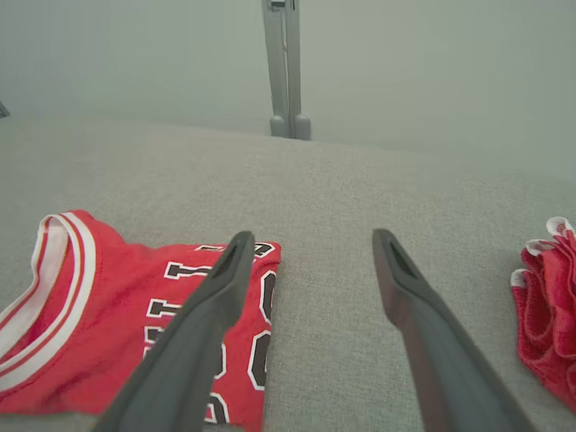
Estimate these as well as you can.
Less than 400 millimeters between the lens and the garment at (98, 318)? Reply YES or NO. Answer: YES.
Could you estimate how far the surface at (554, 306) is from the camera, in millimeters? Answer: About 200 millimeters.
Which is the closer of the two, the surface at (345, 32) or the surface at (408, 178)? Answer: The surface at (408, 178).
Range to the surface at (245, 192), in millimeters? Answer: About 363 millimeters.
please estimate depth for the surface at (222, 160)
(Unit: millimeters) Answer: About 418 millimeters.
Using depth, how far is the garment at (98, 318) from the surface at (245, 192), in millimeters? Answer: About 194 millimeters.
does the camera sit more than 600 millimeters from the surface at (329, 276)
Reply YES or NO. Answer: NO.
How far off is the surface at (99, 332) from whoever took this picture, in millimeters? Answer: About 221 millimeters.
